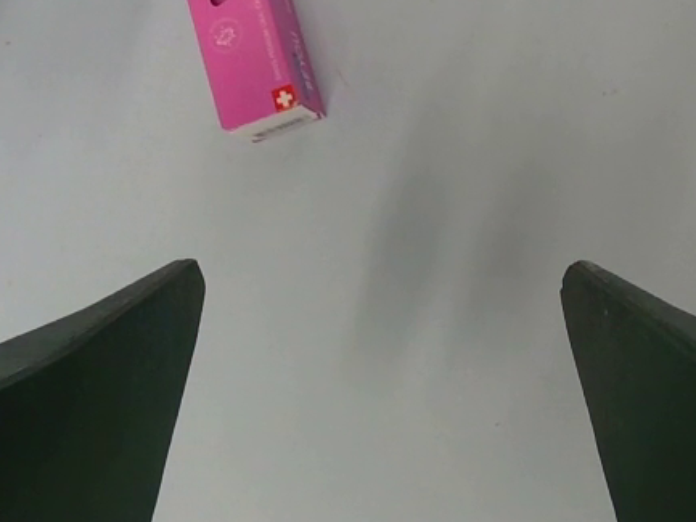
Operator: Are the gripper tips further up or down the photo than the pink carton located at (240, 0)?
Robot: Down.
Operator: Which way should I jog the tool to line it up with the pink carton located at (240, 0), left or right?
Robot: Left.
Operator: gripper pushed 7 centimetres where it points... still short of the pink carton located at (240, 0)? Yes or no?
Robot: Yes.
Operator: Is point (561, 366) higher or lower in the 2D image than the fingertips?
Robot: Lower.
